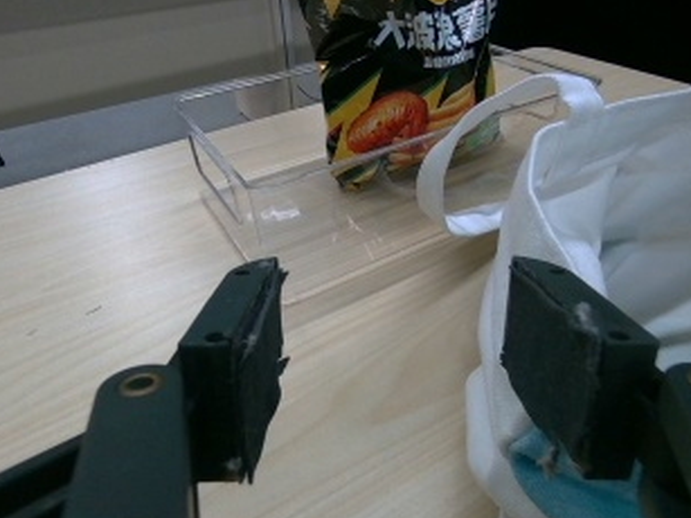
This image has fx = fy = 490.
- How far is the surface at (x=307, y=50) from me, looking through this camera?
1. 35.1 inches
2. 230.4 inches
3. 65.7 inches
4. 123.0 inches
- 3.
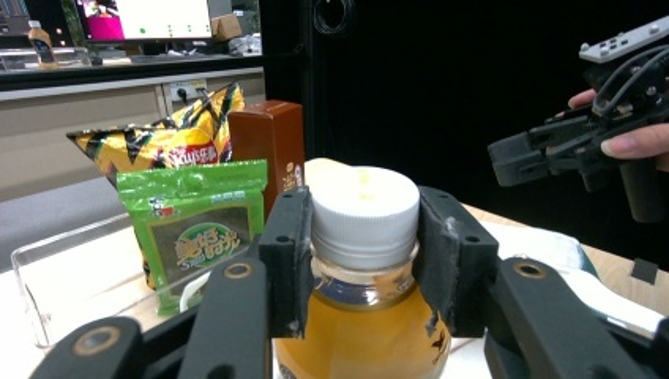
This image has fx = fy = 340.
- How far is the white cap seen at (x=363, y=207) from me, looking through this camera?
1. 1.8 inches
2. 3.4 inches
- 2.
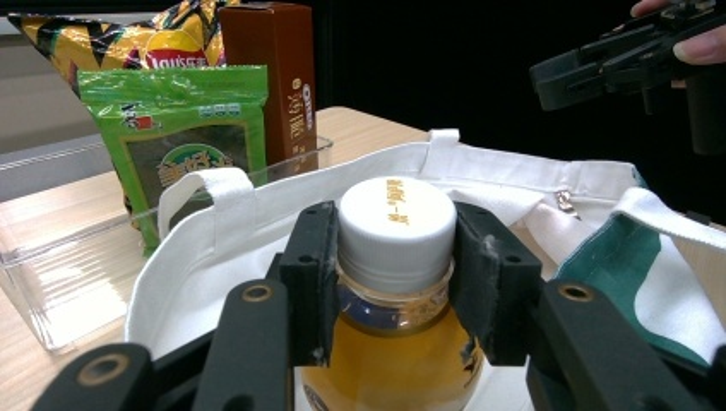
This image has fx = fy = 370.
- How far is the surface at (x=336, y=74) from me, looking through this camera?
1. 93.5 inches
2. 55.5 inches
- 2.
